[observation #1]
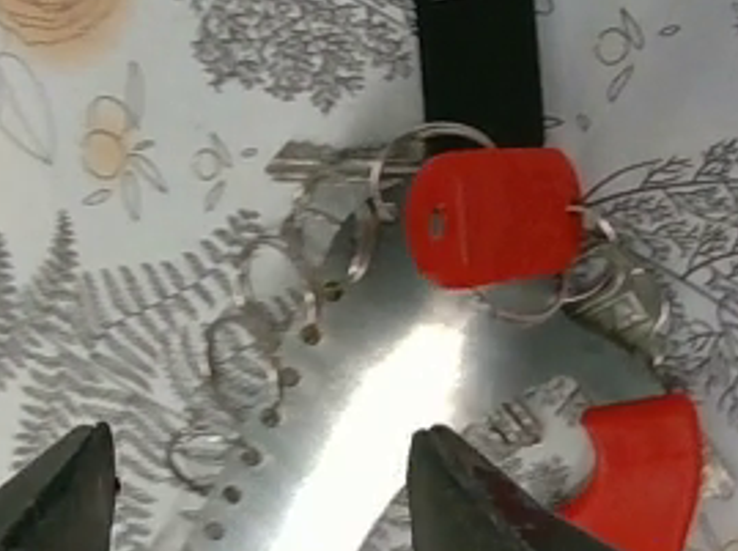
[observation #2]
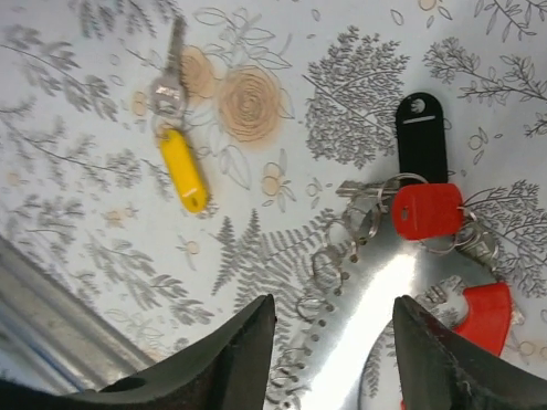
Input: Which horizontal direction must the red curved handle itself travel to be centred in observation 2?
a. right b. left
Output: b
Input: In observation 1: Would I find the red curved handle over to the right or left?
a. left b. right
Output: b
